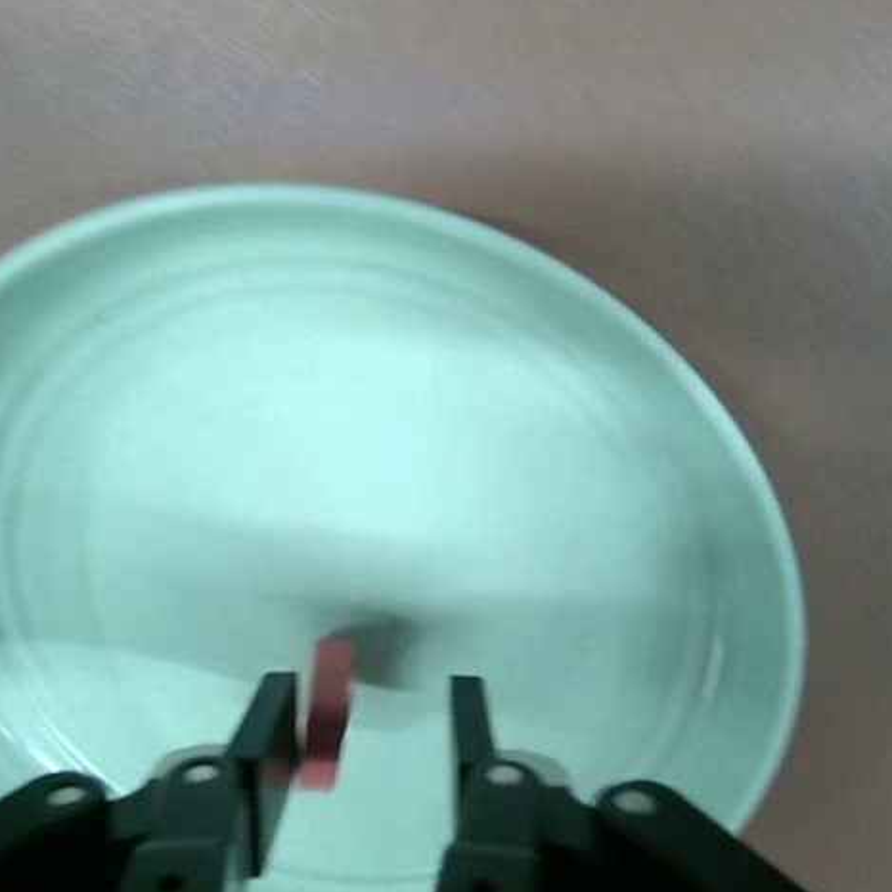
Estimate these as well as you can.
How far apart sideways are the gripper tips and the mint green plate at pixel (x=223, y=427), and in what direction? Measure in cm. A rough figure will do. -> left: 3 cm
